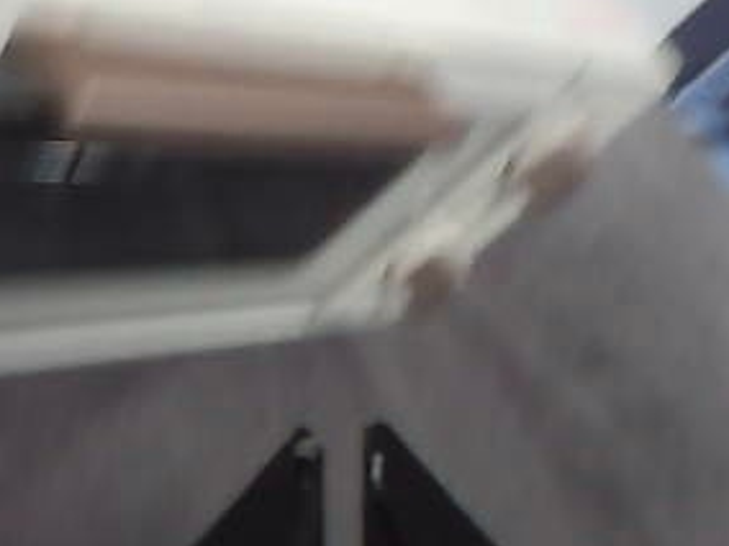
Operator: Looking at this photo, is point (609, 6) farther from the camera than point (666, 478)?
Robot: No.
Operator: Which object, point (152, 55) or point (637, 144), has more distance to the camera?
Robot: Point (637, 144).
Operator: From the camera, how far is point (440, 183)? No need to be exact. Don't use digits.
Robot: Forty-three centimetres.
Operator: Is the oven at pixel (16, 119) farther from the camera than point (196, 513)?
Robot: No.
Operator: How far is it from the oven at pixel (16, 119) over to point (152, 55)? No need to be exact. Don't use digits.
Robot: Four centimetres.
